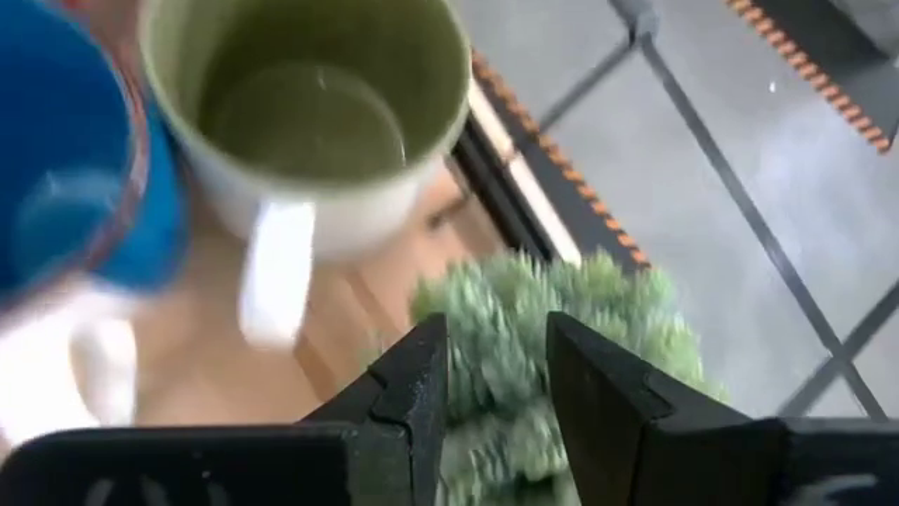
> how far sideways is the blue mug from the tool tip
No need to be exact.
Left 16 centimetres.
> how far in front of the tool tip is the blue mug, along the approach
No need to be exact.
8 centimetres.
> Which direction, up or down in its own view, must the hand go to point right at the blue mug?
Up.
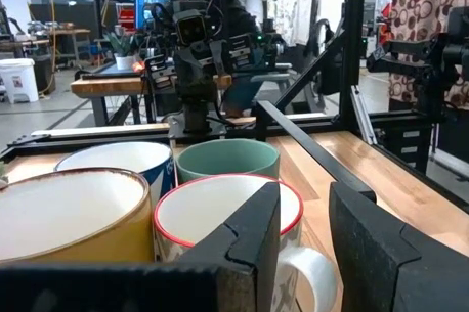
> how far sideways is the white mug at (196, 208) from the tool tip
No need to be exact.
Left 6 centimetres.
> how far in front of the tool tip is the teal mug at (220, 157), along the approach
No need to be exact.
20 centimetres.
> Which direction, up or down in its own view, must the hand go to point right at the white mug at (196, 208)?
Down.
